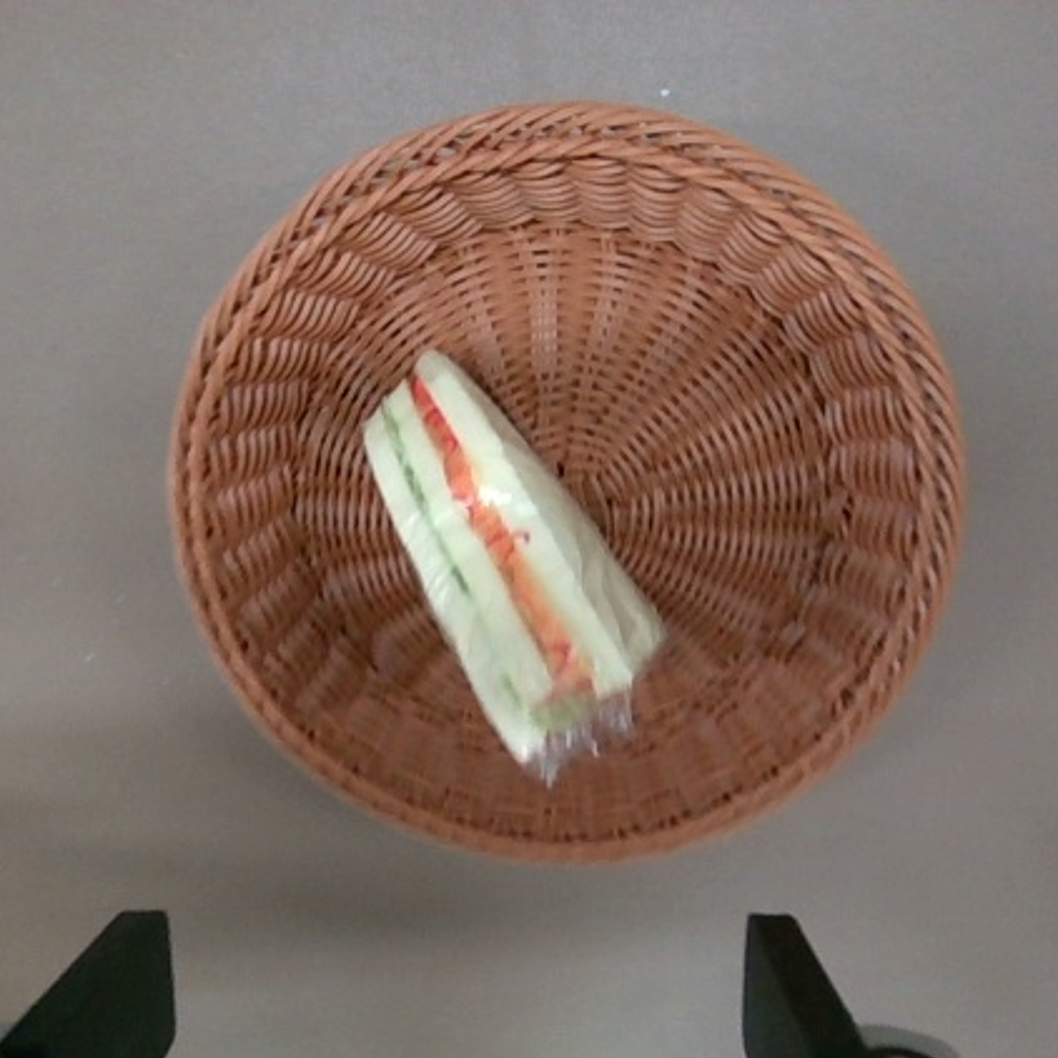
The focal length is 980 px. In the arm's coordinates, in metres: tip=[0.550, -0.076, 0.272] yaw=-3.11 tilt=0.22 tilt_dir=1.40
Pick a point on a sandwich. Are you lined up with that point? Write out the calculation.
Sandwich: at (507, 565)
Going straight down, the gripper lands at: (519, 588)
Error right in the picture ≈ -0.005 m
Error up in the picture ≈ 0.005 m
Picture right, in the arm's axes = (cos(yaw), sin(yaw)) = (cos(-3.11), sin(-3.11)) = (-1.000, -0.032)
Picture up, in the arm's axes = (-sin(yaw), cos(yaw)) = (0.032, -1.000)
Move = error right × picture right + error up × picture up = -0.005 × (-1.000, -0.032) + 0.005 × (0.032, -1.000) = (0.005, -0.005) m
Goal = tip + move = (0.550, -0.076) + (0.005, -0.005) = (0.555, -0.081) m
Length of the move = √(0.005² + (-0.005)²) = 0.007 m
Lined up (within 0.02 m)? 0.007 < 0.02, so yes
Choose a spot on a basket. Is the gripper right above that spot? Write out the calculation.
Basket: at (806, 377)
Going straight down, the gripper lands at: (519, 588)
Error right in the picture ≈ 0.107 m
Error up in the picture ≈ 0.055 m
Picture right, in the arm's axes = (cos(yaw), sin(yaw)) = (cos(-3.11), sin(-3.11)) = (-1.000, -0.032)
Picture up, in the arm's axes = (-sin(yaw), cos(yaw)) = (0.032, -1.000)
Move = error right × picture right + error up × picture up = 0.107 × (-1.000, -0.032) + 0.055 × (0.032, -1.000) = (-0.105, -0.058) m
Goal = tip + move = (0.550, -0.076) + (-0.105, -0.058) = (0.445, -0.134) m
Length of the move = √((-0.105)² + (-0.058)²) = 0.120 m
Lined up (within 0.02 m)? 0.120 ≥ 0.02, so no
